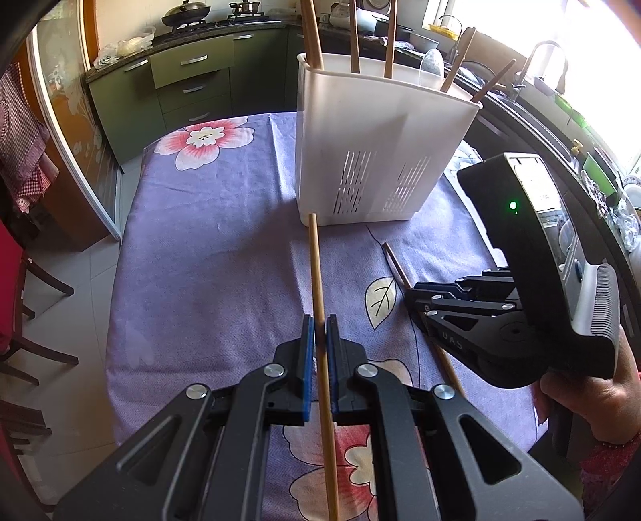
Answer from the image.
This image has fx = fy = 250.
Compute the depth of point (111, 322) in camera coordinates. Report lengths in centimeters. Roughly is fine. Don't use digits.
Seventeen centimetres
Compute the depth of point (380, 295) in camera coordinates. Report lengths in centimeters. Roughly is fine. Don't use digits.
Twenty-two centimetres
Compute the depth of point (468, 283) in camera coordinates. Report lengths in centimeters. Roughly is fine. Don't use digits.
Eighteen centimetres
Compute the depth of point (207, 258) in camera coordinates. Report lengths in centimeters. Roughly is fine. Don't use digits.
Twenty-two centimetres
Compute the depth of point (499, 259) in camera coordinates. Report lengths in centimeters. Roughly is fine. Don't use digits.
Twenty-six centimetres
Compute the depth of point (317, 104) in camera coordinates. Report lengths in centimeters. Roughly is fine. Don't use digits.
Thirteen centimetres
